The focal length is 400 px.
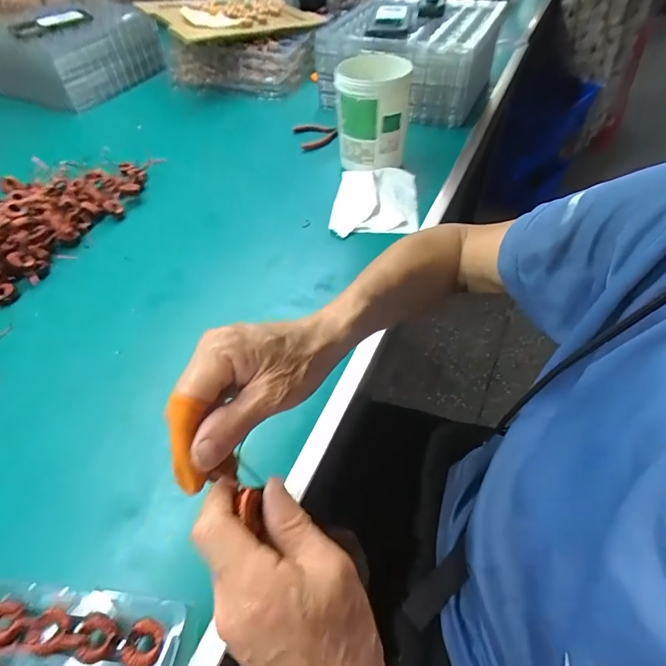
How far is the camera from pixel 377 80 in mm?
522

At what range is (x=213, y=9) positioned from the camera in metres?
0.82

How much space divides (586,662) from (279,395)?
22.7 cm

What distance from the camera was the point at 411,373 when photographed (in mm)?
1191

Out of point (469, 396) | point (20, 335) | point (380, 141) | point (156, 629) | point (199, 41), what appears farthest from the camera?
point (469, 396)

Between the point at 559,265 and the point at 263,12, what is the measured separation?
906mm

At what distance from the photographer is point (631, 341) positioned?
0.23 m

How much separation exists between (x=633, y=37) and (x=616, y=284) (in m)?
1.98

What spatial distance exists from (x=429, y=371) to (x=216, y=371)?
3.464 feet

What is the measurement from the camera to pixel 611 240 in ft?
0.85

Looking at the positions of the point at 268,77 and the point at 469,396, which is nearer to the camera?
the point at 268,77

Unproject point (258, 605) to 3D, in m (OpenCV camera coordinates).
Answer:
(-0.033, 0.121, 0.177)

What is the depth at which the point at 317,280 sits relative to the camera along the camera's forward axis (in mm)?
489

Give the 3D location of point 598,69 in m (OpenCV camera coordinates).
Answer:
(1.004, -0.997, 1.506)

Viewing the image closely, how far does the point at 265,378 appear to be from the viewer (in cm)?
23.2

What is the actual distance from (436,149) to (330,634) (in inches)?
32.80

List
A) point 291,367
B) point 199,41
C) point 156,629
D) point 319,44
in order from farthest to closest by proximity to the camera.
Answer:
point 199,41
point 319,44
point 156,629
point 291,367

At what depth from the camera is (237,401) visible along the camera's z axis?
0.23m

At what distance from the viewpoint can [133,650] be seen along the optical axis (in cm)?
25.5

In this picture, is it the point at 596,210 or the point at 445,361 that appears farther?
the point at 445,361

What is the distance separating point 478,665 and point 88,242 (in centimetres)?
65.6

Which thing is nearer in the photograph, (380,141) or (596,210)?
(596,210)

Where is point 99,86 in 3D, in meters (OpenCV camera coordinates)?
(-0.479, -0.506, 0.814)
